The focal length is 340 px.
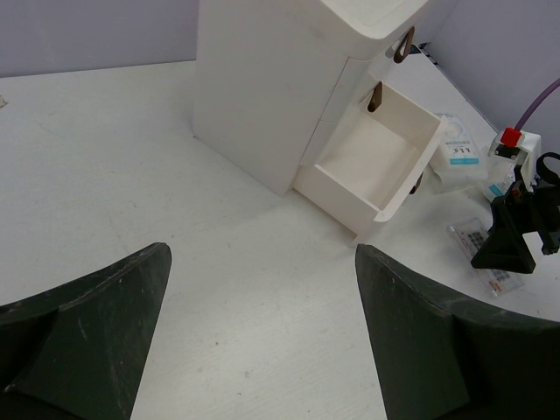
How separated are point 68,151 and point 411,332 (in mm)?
484

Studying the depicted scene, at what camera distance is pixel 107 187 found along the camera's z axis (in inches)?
17.07

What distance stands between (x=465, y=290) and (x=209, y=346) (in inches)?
14.00

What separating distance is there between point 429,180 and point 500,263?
0.177 metres

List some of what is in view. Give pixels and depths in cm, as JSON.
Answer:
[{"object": "blue-print sachet", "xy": [459, 158], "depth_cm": 56.2}]

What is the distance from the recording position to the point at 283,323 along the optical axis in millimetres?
397

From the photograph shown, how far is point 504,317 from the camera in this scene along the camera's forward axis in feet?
0.231

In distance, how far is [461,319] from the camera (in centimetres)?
6.8

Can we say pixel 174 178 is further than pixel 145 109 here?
No

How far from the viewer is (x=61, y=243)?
38.6 cm

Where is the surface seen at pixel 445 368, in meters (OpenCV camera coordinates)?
(0.037, 0.033, 0.072)

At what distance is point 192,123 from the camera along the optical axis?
1.703 ft

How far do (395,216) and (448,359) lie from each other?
46.9cm

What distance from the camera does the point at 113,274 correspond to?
0.341 feet

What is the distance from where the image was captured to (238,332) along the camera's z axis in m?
0.381

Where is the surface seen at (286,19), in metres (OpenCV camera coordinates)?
(0.012, -0.172, 0.304)

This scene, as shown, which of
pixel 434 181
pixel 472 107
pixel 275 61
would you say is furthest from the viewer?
pixel 472 107

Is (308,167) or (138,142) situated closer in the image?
(308,167)
